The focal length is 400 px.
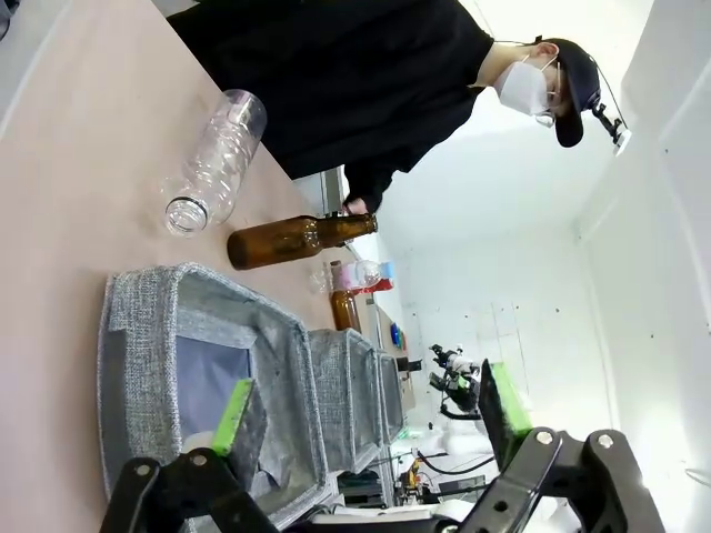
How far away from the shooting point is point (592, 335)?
3.612 m

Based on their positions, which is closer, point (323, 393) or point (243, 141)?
point (243, 141)

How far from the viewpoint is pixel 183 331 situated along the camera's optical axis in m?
0.375

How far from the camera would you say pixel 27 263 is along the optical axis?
0.208m

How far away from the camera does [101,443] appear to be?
0.237m

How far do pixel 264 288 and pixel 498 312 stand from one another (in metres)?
3.735

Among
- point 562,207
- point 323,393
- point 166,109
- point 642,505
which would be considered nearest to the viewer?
point 642,505

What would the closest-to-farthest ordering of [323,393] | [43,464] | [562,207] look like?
[43,464]
[323,393]
[562,207]

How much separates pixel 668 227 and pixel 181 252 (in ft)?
9.269

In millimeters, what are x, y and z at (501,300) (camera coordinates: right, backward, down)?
(1497, -3970, 283)

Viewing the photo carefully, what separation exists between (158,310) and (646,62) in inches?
108.26

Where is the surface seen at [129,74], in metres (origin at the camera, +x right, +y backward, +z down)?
(-0.232, -0.333, -0.203)

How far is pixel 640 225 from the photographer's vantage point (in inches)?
97.00

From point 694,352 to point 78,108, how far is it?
303.9cm

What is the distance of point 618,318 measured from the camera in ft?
10.310

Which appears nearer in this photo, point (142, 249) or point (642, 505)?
point (642, 505)

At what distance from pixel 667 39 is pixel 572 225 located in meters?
2.625

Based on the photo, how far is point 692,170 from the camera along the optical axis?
1674 mm

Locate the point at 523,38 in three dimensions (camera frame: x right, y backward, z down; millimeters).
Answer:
(925, -1831, -1296)

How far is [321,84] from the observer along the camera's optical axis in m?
0.692

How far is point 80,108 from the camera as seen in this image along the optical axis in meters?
0.267

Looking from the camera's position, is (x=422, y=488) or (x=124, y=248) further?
(x=422, y=488)

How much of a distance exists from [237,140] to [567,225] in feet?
13.875
